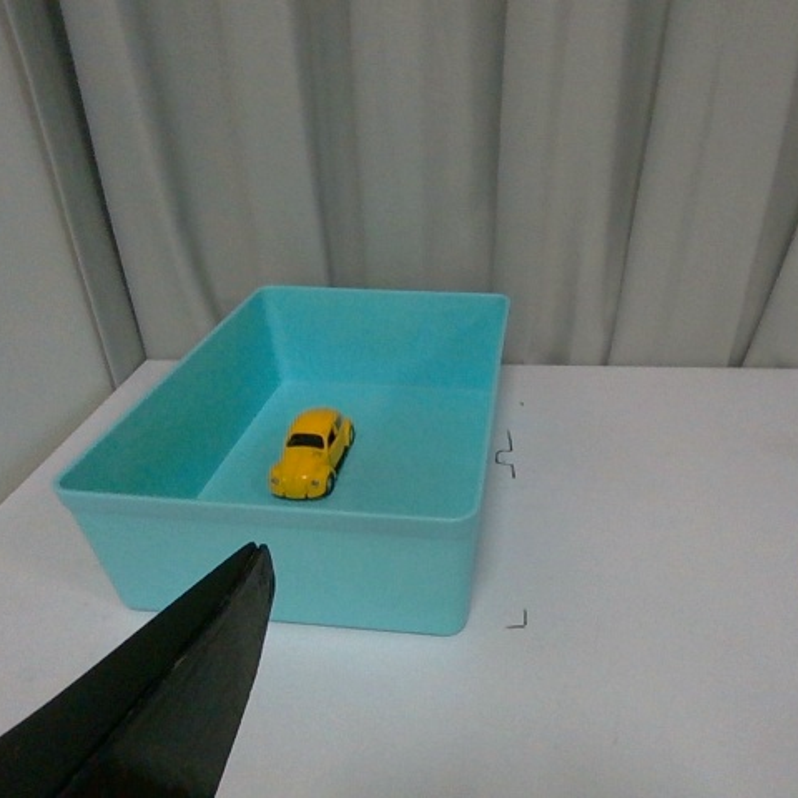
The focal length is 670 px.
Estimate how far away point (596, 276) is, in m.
0.61
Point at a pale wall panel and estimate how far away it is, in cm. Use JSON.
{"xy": [5, 250], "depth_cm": 51.2}
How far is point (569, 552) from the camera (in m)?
0.46
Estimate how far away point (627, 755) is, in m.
0.34
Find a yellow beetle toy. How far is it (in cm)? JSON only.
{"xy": [313, 454], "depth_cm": 49.0}
